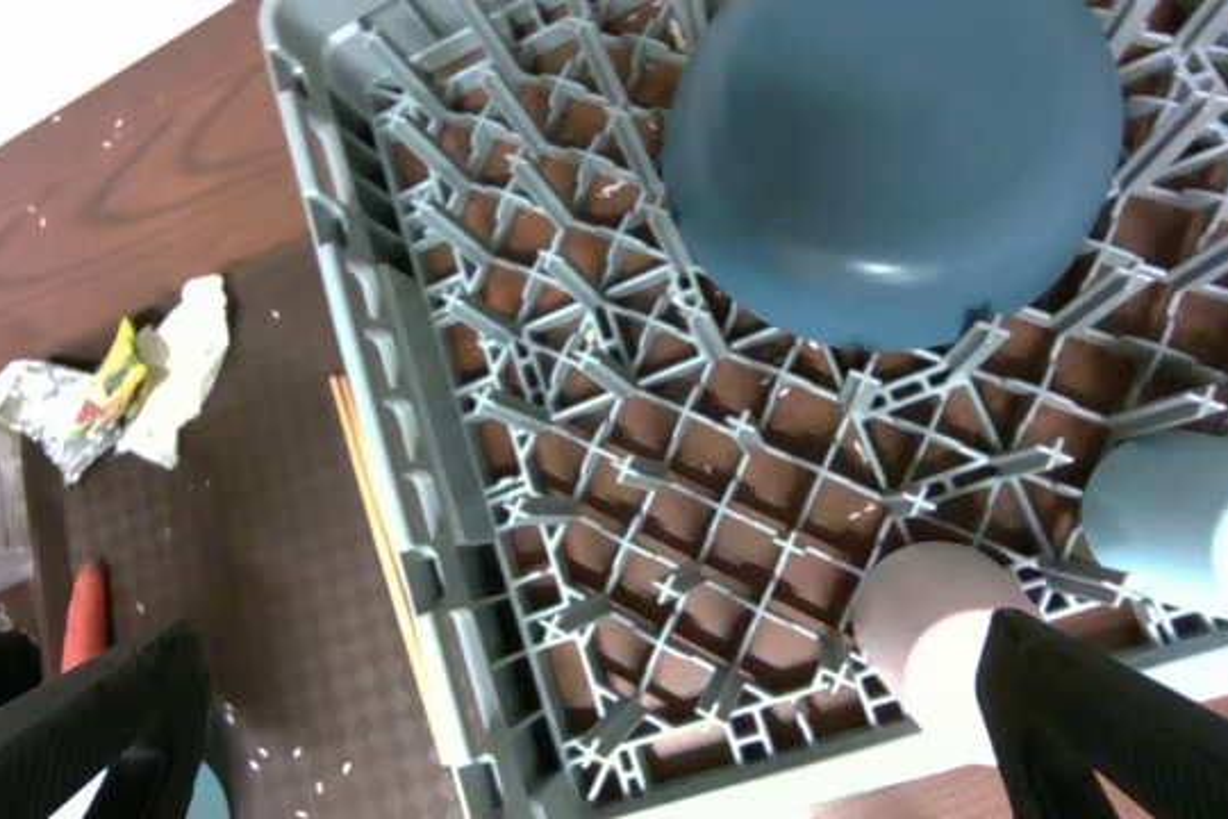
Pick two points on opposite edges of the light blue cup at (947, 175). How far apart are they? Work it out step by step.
Actual size: about 18.2 cm
Edges: (667, 175), (1113, 175)
Apparent size = 1113 - 667 = 446 px
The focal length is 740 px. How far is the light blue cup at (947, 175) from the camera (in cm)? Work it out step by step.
Distance = focal length * actual size / apparent size = 740 * 18.2 / 446 = 30.2 cm
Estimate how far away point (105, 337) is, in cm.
52.8
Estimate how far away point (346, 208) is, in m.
0.394
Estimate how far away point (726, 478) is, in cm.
39.0
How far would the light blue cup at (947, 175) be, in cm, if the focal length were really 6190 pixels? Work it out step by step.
Distance = focal length * actual size / apparent size = 6190 * 18.2 / 446 = 252.6 cm
